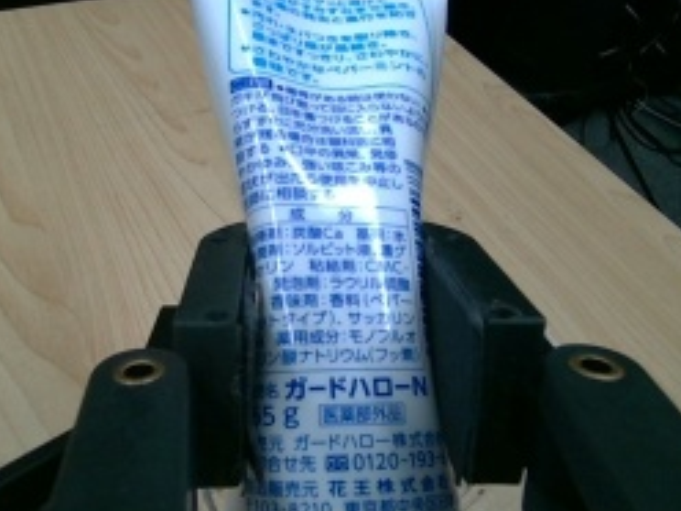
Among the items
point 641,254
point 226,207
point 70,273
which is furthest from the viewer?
point 641,254

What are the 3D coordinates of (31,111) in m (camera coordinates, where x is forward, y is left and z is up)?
(0.339, 0.186, 0.087)

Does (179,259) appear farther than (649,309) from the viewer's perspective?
No

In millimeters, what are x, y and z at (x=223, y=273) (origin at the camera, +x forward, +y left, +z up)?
(84, 17, -2)

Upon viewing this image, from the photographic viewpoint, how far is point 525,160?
39.6 centimetres

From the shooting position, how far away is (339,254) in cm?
8.9

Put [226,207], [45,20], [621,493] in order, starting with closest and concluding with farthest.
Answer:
[621,493], [226,207], [45,20]

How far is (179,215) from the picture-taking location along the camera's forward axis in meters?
0.310

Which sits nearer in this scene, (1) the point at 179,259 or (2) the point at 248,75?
(2) the point at 248,75

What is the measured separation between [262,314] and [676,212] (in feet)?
5.490

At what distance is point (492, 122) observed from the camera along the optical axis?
0.417 meters

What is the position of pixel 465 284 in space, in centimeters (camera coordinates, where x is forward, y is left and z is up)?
(8.2, -1.6, -0.4)

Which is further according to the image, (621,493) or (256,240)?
(256,240)

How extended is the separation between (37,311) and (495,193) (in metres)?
0.263

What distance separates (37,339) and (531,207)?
280 millimetres

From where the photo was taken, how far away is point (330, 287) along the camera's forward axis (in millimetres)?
88

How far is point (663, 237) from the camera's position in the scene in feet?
1.232

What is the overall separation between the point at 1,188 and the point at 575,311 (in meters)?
0.307

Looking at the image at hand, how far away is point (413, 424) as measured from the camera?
0.086 meters

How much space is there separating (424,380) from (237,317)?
0.030 metres

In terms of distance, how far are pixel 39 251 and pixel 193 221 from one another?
0.077 metres

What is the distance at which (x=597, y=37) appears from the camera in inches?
57.06

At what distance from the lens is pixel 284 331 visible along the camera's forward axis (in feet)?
0.281
